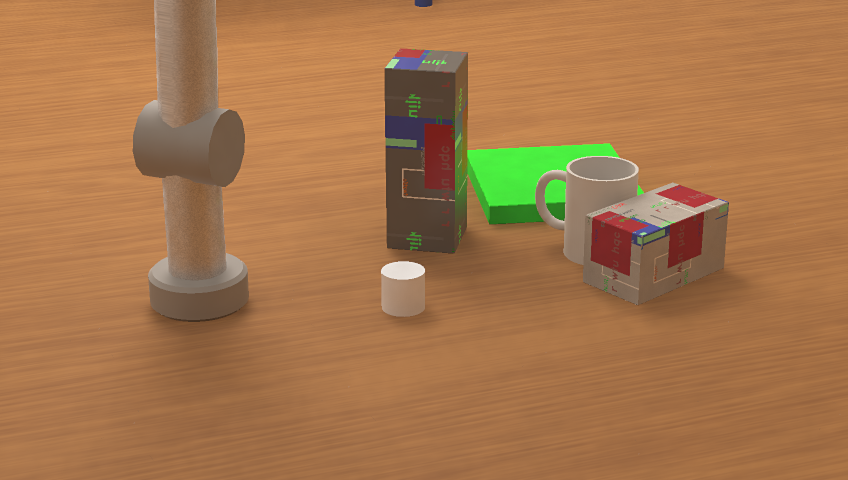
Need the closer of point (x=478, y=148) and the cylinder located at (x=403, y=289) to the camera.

Should be the cylinder located at (x=403, y=289).

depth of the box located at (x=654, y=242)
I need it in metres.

1.48 meters or so.

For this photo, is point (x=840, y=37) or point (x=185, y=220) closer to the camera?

I'd say point (x=185, y=220).

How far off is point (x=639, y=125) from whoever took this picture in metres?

About 1.97 meters.

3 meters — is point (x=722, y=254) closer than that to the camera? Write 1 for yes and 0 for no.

1

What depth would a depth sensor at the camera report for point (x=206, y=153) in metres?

1.40 meters or so.

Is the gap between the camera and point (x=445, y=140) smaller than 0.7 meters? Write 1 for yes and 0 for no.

0

